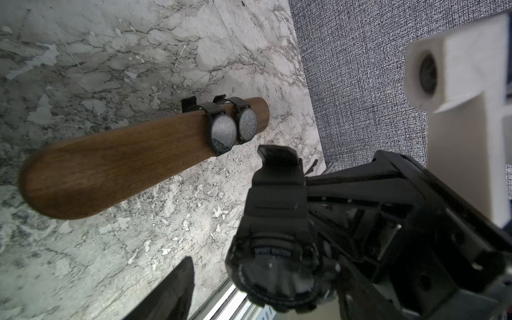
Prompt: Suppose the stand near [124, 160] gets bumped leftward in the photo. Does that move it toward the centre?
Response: no

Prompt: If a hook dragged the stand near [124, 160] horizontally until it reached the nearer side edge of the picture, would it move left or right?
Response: left

